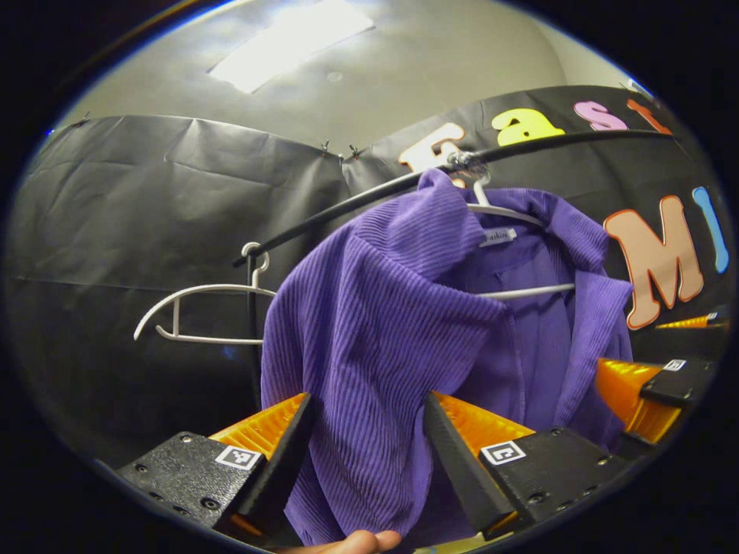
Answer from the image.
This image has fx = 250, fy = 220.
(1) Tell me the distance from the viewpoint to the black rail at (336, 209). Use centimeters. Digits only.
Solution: 30.1
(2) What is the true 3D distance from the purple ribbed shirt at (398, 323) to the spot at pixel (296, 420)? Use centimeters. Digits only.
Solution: 7.7
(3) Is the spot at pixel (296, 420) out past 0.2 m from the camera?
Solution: nope
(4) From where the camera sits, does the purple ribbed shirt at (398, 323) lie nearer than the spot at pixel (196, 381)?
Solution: yep
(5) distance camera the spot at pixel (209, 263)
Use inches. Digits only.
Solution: 18.5
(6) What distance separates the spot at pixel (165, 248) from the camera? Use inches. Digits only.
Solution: 15.6
